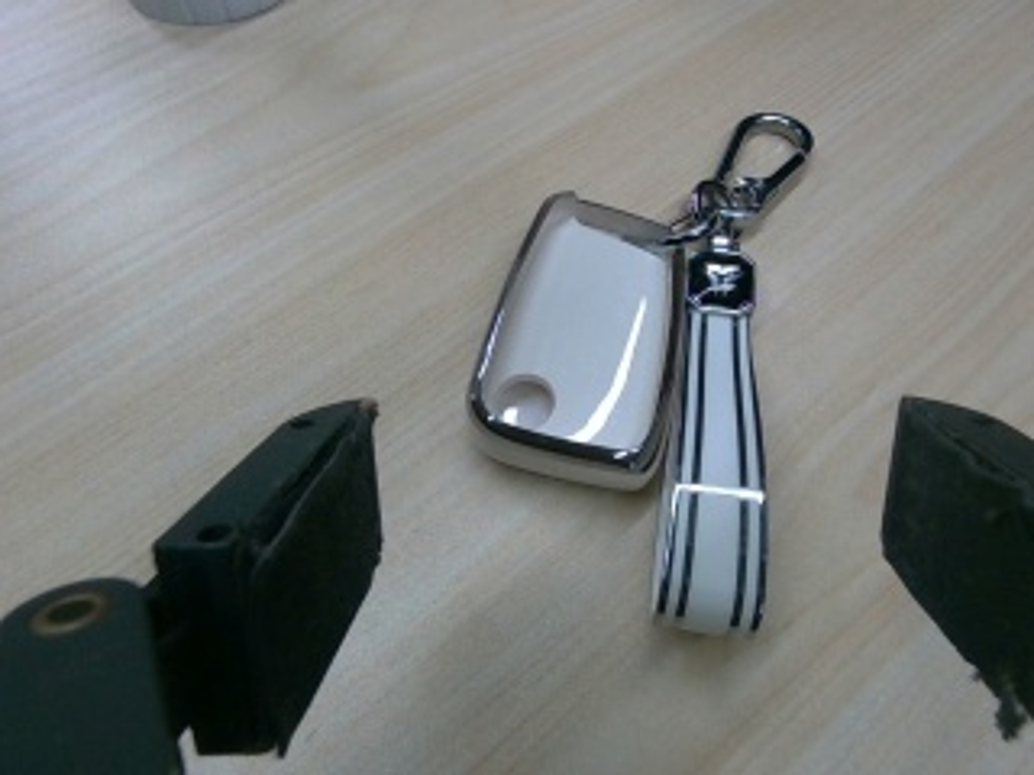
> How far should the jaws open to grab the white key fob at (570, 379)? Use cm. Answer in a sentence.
The span of the white key fob at (570, 379) from edge to edge is 4.1 cm.
